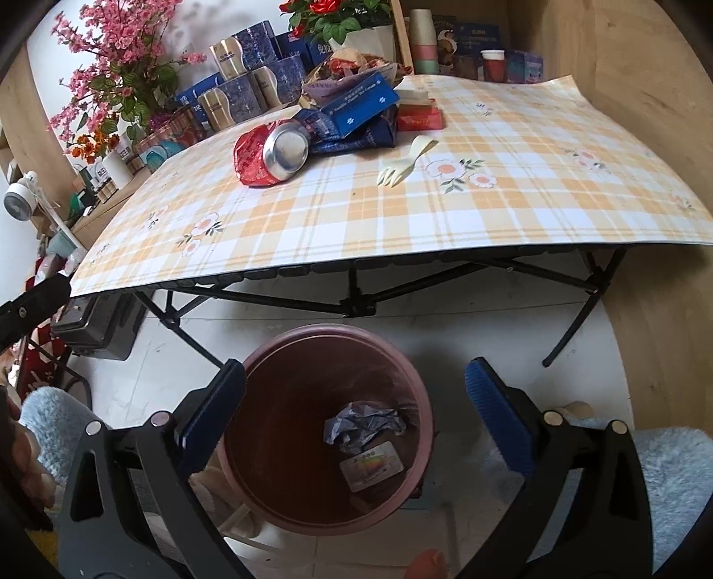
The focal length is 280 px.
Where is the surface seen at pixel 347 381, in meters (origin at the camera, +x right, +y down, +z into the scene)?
(-0.017, 0.167, 0.461)

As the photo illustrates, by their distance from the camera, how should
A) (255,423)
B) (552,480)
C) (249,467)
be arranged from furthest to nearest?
(255,423), (249,467), (552,480)

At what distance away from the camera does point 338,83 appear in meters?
0.232

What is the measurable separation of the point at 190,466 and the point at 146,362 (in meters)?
1.094

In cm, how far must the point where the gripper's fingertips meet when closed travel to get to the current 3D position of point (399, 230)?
10.9

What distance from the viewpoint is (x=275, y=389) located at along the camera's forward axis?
383mm

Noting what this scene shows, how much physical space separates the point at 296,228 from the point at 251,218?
0.066 m

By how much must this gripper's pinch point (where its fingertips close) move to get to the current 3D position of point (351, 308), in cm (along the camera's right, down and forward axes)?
(-0.9, -0.3, 26.3)

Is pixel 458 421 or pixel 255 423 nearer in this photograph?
pixel 255 423

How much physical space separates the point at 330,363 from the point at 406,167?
0.300 meters

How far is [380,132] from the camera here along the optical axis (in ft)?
0.893

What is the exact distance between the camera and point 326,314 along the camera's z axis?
779 millimetres

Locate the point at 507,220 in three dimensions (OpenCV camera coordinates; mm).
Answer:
(115, -50, 183)

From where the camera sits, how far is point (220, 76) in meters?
0.705

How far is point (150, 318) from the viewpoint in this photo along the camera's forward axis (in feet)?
3.089

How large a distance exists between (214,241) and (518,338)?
0.681 metres

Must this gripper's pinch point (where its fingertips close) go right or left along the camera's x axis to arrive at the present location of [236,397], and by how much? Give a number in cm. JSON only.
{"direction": "left", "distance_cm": 4.8}

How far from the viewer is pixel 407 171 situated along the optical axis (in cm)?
24.9

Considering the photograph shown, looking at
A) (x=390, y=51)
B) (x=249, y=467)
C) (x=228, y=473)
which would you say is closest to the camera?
(x=228, y=473)

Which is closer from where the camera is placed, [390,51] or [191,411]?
[191,411]

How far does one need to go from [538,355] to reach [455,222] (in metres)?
0.573

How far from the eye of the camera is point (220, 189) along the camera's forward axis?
0.331m

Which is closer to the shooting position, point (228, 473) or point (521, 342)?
point (228, 473)

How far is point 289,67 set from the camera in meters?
0.657

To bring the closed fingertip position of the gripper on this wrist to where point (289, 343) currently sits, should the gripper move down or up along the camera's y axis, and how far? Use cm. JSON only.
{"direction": "down", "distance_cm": 4.1}

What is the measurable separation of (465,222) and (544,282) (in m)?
0.679

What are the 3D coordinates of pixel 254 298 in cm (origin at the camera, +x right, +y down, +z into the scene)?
(-14.7, 1.8, 37.4)
